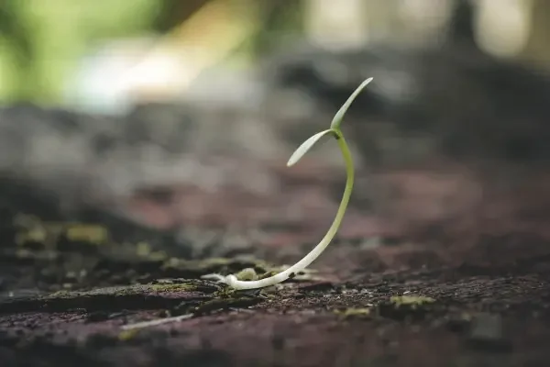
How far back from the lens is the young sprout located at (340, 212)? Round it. 14 cm
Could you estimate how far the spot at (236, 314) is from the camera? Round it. 13 cm
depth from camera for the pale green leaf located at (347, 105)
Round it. 14 cm
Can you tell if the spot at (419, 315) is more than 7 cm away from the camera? yes
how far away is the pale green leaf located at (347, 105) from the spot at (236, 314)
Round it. 4 cm
